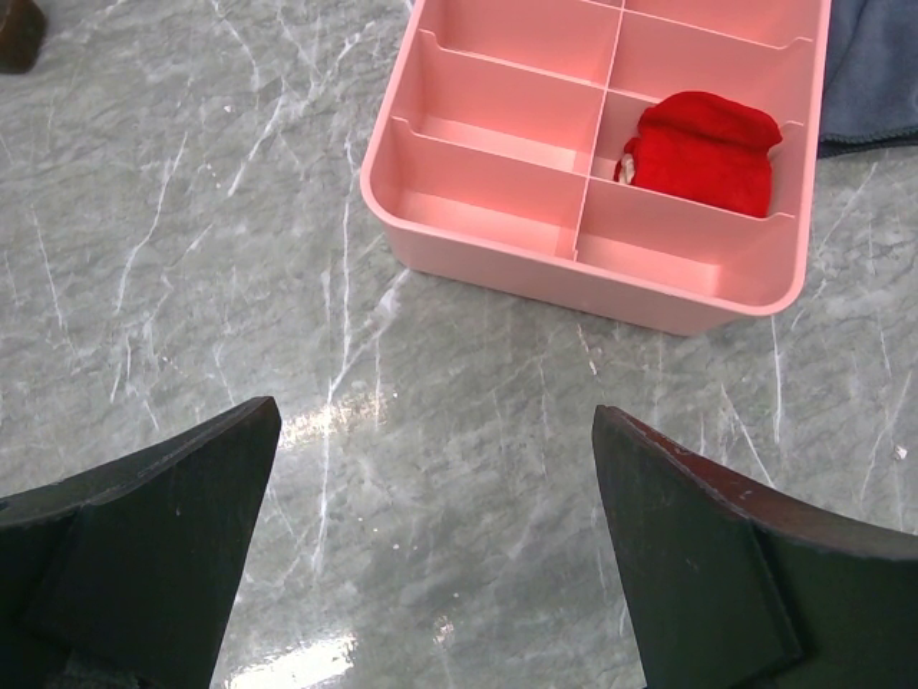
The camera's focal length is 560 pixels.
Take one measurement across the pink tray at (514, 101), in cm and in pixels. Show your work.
Physical span: about 24.3 cm
Edges: (363, 167), (814, 167)
Span in the image = 814 - 363 = 451 px
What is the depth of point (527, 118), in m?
0.366
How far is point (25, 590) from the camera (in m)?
0.064
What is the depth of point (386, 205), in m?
0.322
